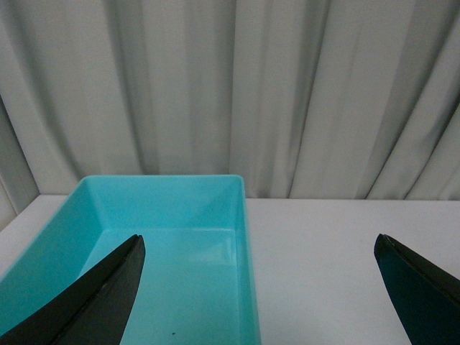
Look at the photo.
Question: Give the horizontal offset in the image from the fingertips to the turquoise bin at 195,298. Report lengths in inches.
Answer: Roughly 2.0 inches to the left for the turquoise bin at 195,298.

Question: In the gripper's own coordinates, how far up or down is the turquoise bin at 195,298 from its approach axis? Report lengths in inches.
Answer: The up/down move of the end effector in its own frame that lines it up with the turquoise bin at 195,298 is 9.8 inches down.

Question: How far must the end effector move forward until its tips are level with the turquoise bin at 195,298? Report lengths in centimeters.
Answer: Roughly 16.1 centimeters ahead of the tips.

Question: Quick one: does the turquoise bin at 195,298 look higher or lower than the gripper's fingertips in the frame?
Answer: In the frame, the turquoise bin at 195,298 appears lower than the gripper's fingertips.

